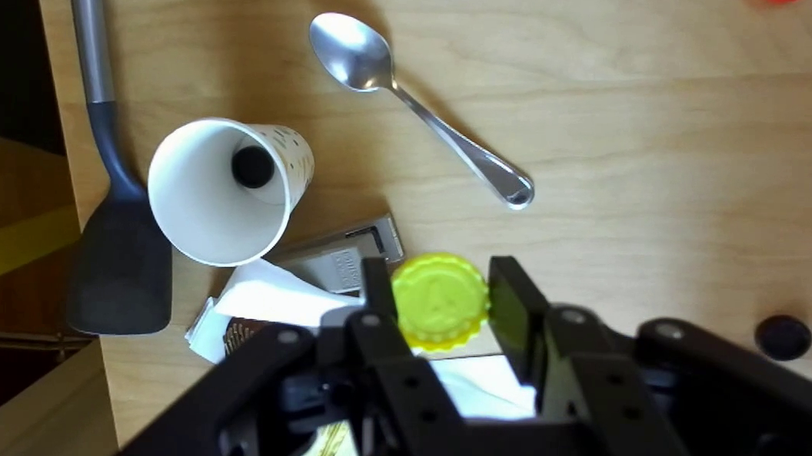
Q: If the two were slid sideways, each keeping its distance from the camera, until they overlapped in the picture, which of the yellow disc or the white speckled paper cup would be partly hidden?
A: the white speckled paper cup
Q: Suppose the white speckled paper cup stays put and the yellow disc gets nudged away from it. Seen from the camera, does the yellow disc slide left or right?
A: right
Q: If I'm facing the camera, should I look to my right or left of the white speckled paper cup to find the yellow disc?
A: left
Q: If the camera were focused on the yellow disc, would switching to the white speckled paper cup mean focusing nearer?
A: no
